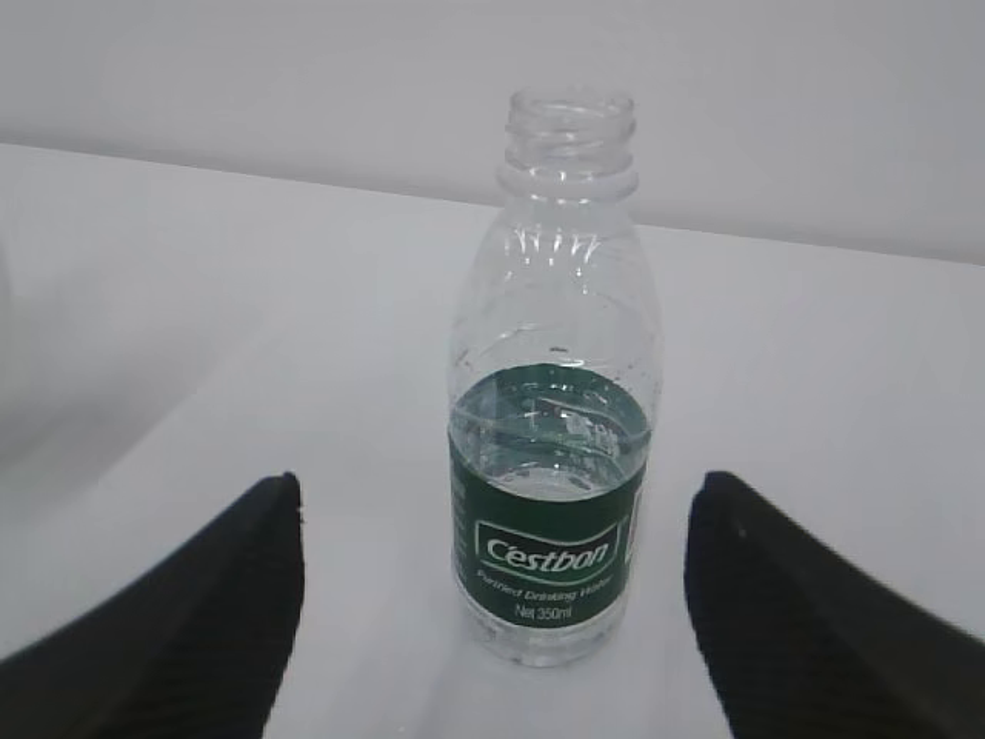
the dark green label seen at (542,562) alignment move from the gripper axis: Right: 1.6 cm / down: 7.1 cm
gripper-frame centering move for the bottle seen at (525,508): Right: 1.1 cm / down: 5.1 cm
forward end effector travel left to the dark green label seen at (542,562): 6.7 cm
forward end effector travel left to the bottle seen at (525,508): 6.6 cm
